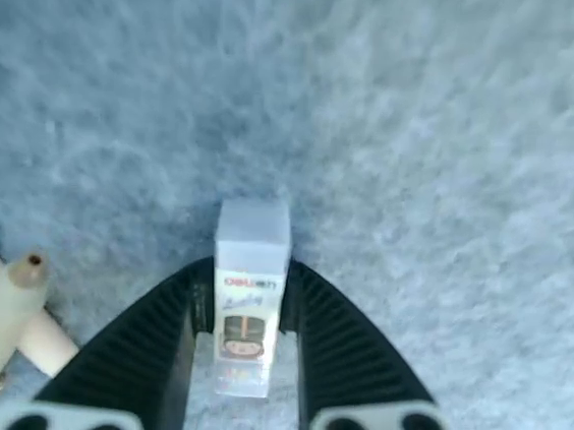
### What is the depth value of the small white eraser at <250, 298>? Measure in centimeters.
10.8 centimeters

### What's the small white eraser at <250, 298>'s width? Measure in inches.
0.6 inches

